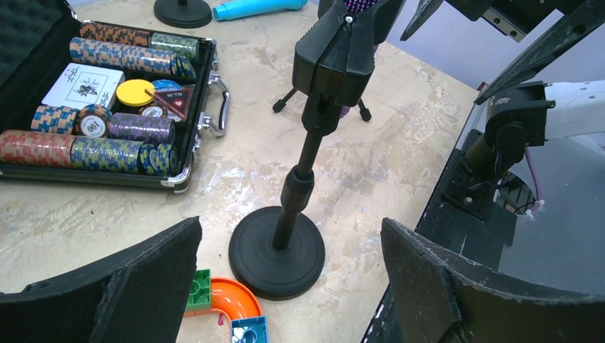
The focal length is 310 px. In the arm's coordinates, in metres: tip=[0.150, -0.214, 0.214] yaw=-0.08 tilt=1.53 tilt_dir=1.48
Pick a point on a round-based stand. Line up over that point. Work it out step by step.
Round-based stand: pixel (278, 273)
Spot straight below the gripper: (261, 316)
Gap right in the picture ≈ 0.016 m
Gap up in the picture ≈ 0.049 m
Picture right, in the arm's axes = (cos(yaw), sin(yaw)) = (cos(-0.08), sin(-0.08)) = (0.997, -0.080)
Picture up, in the arm's axes = (-sin(yaw), cos(yaw)) = (0.080, 0.997)
Move = gap right * picture right + gap up * picture up = 0.016 * (0.997, -0.080) + 0.049 * (0.080, 0.997) = (0.020, 0.048) m
Target = tip + move = (0.150, -0.214) + (0.020, 0.048) = (0.170, -0.166) m
Distance to move = sqrt(0.020^2 + 0.048^2) = 0.052 m
Lined up before moving (within 0.02 m)? 0.052 >= 0.02, so no
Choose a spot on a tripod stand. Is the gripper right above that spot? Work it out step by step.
Tripod stand: pixel (278, 106)
Spot straight below the gripper: (261, 316)
Gap right in the picture ≈ 0.001 m
Gap up in the picture ≈ 0.319 m
Picture right, in the arm's axes = (cos(yaw), sin(yaw)) = (cos(-0.08), sin(-0.08)) = (0.997, -0.080)
Picture up, in the arm's axes = (-sin(yaw), cos(yaw)) = (0.080, 0.997)
Move = gap right * picture right + gap up * picture up = 0.001 * (0.997, -0.080) + 0.319 * (0.080, 0.997) = (0.027, 0.318) m
Target = tip + move = (0.150, -0.214) + (0.027, 0.318) = (0.177, 0.104) m
Distance to move = sqrt(0.027^2 + 0.318^2) = 0.319 m
Lined up (within 0.02 m)? 0.319 >= 0.02, so no
